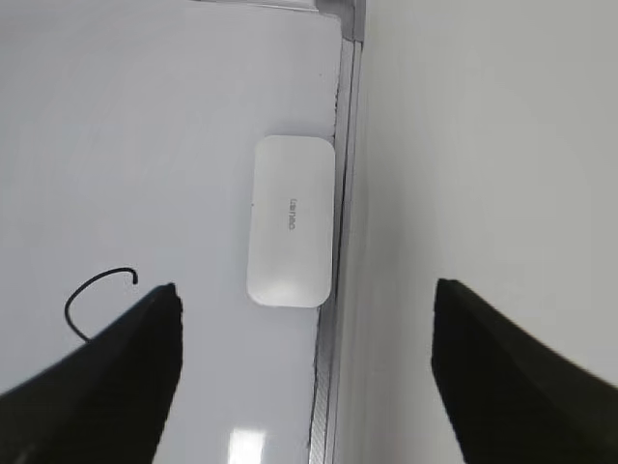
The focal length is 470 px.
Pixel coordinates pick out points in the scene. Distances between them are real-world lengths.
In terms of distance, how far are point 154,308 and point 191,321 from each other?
0.894 feet

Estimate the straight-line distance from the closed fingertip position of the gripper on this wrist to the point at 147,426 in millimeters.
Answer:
44

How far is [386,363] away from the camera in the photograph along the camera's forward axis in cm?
36.1

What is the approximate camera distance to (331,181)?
1.276 ft

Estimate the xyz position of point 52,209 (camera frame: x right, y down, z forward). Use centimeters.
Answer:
(-20.6, -0.4, 38.0)

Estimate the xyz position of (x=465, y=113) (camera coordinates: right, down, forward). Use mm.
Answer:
(134, -87, 413)

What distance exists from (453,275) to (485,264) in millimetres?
27

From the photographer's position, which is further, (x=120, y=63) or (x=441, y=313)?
(x=120, y=63)

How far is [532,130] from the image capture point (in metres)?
0.411

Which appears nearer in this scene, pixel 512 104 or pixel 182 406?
pixel 182 406

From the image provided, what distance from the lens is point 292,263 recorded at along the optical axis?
37.0cm

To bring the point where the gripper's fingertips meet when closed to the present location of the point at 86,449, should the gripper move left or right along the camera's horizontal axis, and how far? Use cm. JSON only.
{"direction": "left", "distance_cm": 3.2}

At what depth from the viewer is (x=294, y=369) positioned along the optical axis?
0.349 m

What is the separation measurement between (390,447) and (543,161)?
260 millimetres

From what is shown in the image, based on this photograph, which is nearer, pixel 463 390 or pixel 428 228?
pixel 463 390

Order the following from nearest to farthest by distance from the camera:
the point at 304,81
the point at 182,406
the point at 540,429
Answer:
the point at 540,429 < the point at 182,406 < the point at 304,81

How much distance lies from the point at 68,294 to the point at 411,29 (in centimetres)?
36.5

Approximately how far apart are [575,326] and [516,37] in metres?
0.255

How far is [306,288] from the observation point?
36.5 centimetres

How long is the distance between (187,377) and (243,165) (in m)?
0.169

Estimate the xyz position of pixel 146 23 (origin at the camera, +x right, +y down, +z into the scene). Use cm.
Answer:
(-14.7, -16.9, 42.5)

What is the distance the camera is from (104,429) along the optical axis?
7.7 cm

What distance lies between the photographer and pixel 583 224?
0.390 m

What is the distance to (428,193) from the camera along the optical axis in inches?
15.54

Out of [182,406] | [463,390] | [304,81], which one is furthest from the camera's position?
[304,81]

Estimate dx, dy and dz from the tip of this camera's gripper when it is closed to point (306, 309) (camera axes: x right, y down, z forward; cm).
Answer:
(-0.2, 4.8, 24.2)

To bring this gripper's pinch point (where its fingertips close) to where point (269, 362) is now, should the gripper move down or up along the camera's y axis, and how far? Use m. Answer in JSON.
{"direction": "down", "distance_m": 0.084}
